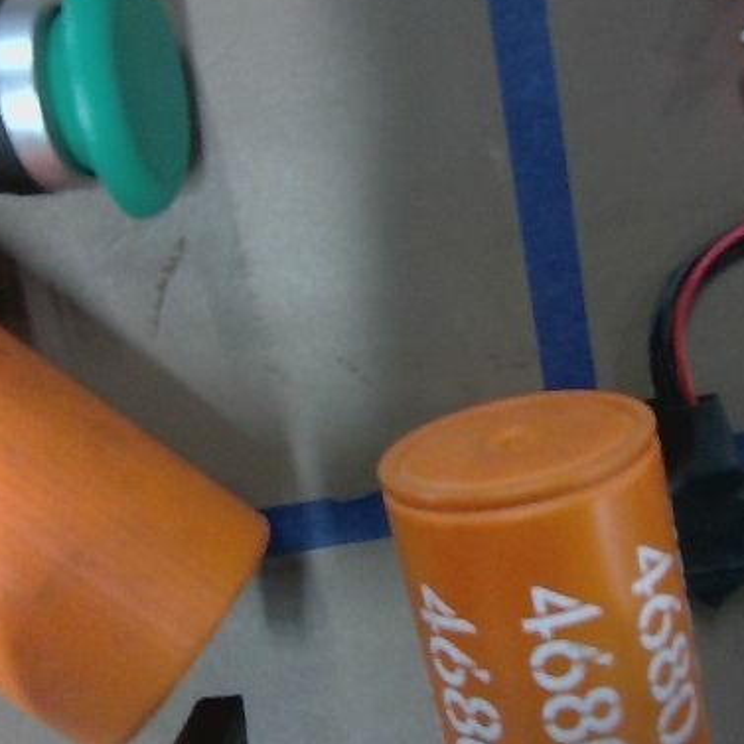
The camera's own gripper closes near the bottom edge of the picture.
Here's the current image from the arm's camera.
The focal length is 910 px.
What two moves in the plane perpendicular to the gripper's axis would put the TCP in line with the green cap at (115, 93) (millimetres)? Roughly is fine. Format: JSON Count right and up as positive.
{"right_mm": -60, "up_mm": 102}
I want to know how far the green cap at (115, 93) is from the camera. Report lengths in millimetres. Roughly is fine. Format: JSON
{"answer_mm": 131}
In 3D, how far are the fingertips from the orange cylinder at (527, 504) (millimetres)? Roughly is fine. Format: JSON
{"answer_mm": 52}
